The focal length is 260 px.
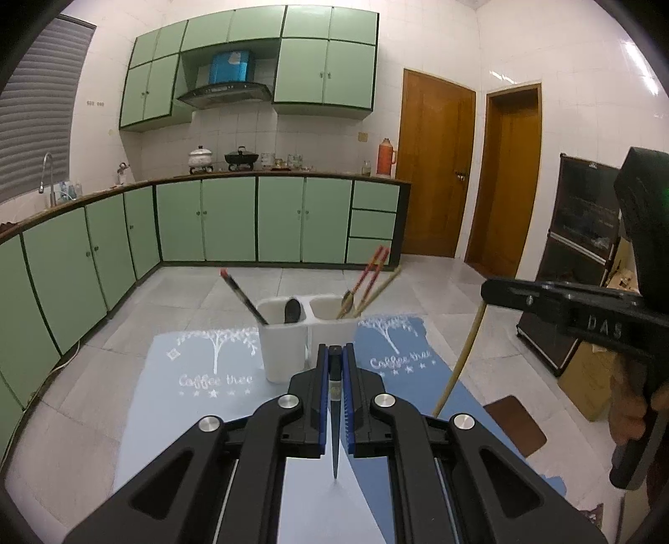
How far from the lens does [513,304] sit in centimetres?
13.5

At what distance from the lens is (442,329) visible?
1.478 m

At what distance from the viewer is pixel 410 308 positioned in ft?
5.504

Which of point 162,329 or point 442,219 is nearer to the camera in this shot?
point 162,329

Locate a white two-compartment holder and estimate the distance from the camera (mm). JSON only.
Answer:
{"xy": [284, 339], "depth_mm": 349}

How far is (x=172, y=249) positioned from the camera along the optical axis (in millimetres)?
1921

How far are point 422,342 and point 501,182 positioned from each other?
8.448 feet

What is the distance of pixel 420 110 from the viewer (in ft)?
6.733

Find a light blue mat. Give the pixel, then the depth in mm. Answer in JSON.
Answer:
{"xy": [197, 377], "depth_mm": 371}

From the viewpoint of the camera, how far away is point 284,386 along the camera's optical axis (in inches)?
15.27

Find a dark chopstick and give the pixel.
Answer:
(335, 423)

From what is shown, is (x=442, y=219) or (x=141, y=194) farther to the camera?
(x=442, y=219)

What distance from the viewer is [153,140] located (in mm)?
1867

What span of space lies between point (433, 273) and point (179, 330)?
2137 millimetres

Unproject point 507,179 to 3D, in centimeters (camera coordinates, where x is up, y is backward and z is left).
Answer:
(108.5, -203.7, -178.6)

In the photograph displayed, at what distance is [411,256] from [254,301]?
1.759 meters

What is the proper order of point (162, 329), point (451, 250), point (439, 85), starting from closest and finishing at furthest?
point (162, 329) → point (439, 85) → point (451, 250)

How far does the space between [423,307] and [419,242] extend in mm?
1222

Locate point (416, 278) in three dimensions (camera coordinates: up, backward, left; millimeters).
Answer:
(57, -2156, -715)

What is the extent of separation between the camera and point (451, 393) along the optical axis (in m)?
0.388
